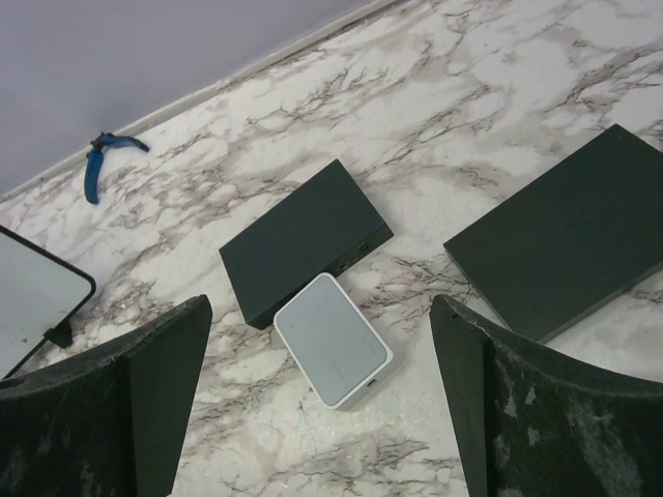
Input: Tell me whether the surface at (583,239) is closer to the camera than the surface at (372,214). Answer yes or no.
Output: Yes
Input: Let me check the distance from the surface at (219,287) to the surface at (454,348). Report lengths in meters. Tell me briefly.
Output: Straight line: 0.365 metres.
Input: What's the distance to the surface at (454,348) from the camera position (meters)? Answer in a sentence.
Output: The camera is 0.116 metres from the surface at (454,348).
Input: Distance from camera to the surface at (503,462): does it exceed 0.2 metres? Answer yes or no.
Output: No
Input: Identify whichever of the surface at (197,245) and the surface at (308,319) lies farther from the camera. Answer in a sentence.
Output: It's the surface at (197,245).
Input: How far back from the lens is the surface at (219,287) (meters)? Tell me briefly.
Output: 0.444 metres or so.
